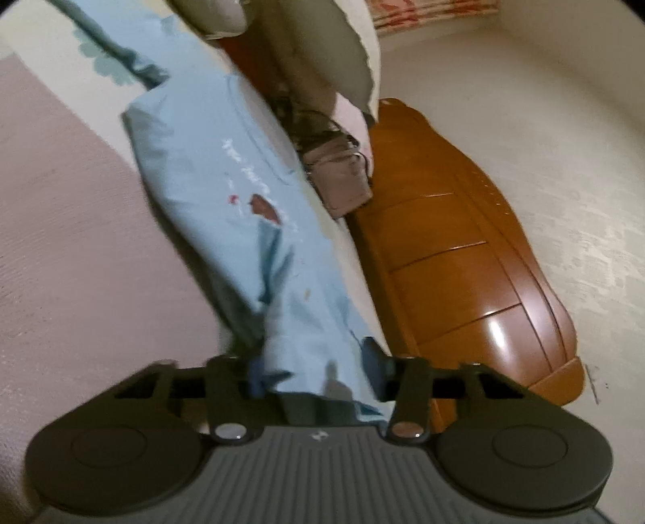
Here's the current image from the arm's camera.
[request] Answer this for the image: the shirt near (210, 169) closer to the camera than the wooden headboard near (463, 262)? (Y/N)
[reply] Y
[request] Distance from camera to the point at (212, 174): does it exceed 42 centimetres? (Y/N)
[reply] N
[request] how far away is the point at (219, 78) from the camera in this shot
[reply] The point at (219, 78) sits about 30.2 centimetres away.
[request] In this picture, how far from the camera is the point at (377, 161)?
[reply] The point at (377, 161) sits about 124.8 centimetres away.
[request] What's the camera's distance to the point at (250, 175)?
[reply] I'd say 28.2 centimetres.
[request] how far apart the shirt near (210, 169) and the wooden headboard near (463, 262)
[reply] They're about 91.8 centimetres apart.
